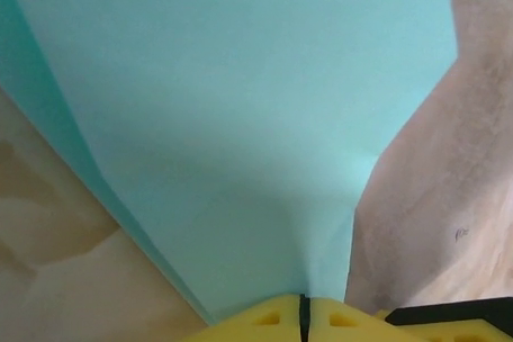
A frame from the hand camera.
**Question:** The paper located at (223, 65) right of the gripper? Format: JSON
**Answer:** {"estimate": false}

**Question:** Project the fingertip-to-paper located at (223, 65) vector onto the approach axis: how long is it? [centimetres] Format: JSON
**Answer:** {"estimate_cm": 0.9}

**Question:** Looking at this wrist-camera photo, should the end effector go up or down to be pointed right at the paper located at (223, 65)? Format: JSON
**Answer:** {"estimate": "up"}

